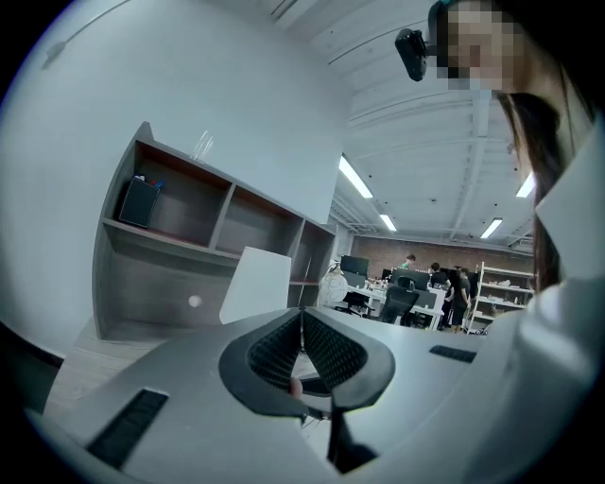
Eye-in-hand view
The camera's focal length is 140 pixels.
### Give the depth of the surface at <379, 316> relative to the camera. In feet, please.
5.1

### the camera and the surface at <354, 300> more than 4 ft apart? Reply YES or NO.
YES

### How far from the surface at <379, 316> is the shade at <256, 284>? In feet, please.
6.2

### depth from camera for the shade at <256, 284>
In feet, please.
0.8

### Figure out whether the surface at <392, 150> or the surface at <328, 180> is nearer the camera.
surface at <328, 180>

